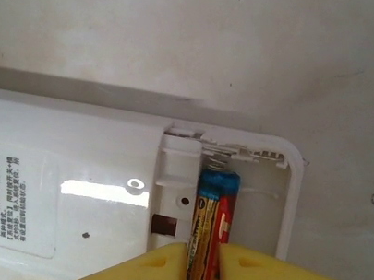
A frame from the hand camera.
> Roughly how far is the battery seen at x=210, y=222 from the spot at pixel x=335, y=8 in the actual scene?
Just about 6.2 centimetres.
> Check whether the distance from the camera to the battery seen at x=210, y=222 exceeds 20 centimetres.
no
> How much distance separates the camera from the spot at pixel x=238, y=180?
9.4 centimetres from the camera.
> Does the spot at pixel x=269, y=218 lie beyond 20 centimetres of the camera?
no
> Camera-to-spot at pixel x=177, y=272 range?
7.5 centimetres, roughly.
